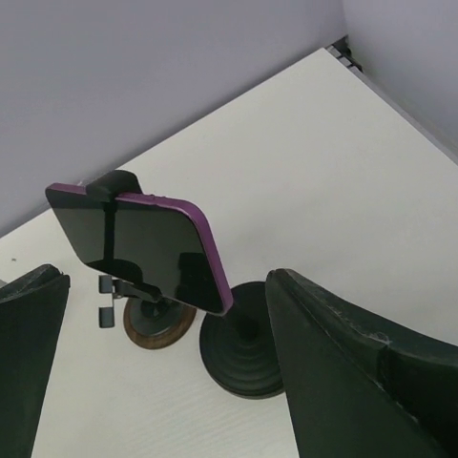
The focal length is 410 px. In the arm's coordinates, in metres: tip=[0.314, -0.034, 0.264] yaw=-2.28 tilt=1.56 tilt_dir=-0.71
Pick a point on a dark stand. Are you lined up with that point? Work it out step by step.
Dark stand: at (239, 350)
Spot straight below the gripper: (323, 433)
Gap right in the picture ≈ -0.057 m
Gap up in the picture ≈ 0.075 m
Picture right, in the arm's axes = (cos(yaw), sin(yaw)) = (cos(-2.28), sin(-2.28)) = (-0.651, -0.759)
Picture up, in the arm's axes = (-sin(yaw), cos(yaw)) = (0.759, -0.651)
Move = gap right · picture right + gap up · picture up = -0.057 · (-0.651, -0.759) + 0.075 · (0.759, -0.651) = (0.094, -0.006) m
New position = tip + move = (0.314, -0.034) + (0.094, -0.006) = (0.408, -0.040) m
Length of the move = √(0.094² + (-0.006)²) = 0.094 m
Lined up (within 0.02 m)? 0.094 ≥ 0.02, so no
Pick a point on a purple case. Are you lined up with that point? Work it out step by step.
Purple case: at (185, 207)
Spot straight below the gripper: (323, 433)
Gap right in the picture ≈ -0.001 m
Gap up in the picture ≈ 0.050 m
Picture right, in the arm's axes = (cos(yaw), sin(yaw)) = (cos(-2.28), sin(-2.28)) = (-0.651, -0.759)
Picture up, in the arm's axes = (-sin(yaw), cos(yaw)) = (0.759, -0.651)
Move = gap right · picture right + gap up · picture up = -0.001 · (-0.651, -0.759) + 0.050 · (0.759, -0.651) = (0.039, -0.032) m
New position = tip + move = (0.314, -0.034) + (0.039, -0.032) = (0.353, -0.066) m
Length of the move = √(0.039² + (-0.032)²) = 0.050 m
Lined up (within 0.02 m)? 0.050 ≥ 0.02, so no
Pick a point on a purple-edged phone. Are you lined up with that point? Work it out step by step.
Purple-edged phone: at (162, 257)
Spot straight below the gripper: (323, 433)
Gap right in the picture ≈ -0.031 m
Gap up in the picture ≈ 0.051 m
Picture right, in the arm's axes = (cos(yaw), sin(yaw)) = (cos(-2.28), sin(-2.28)) = (-0.651, -0.759)
Picture up, in the arm's axes = (-sin(yaw), cos(yaw)) = (0.759, -0.651)
Move = gap right · picture right + gap up · picture up = -0.031 · (-0.651, -0.759) + 0.051 · (0.759, -0.651) = (0.059, -0.010) m
New position = tip + move = (0.314, -0.034) + (0.059, -0.010) = (0.373, -0.044) m
Length of the move = √(0.059² + (-0.010)²) = 0.060 m
Lined up (within 0.02 m)? 0.060 ≥ 0.02, so no
